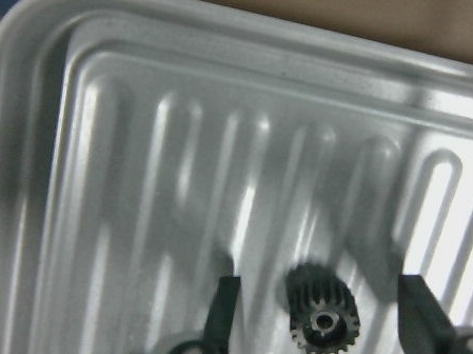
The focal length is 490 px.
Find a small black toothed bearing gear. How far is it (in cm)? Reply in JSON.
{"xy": [321, 306], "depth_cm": 14.1}
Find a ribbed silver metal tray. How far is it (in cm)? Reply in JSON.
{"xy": [229, 141], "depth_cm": 14.1}
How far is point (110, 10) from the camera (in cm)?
12.9
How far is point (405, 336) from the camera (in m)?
0.15
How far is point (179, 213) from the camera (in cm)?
14.5
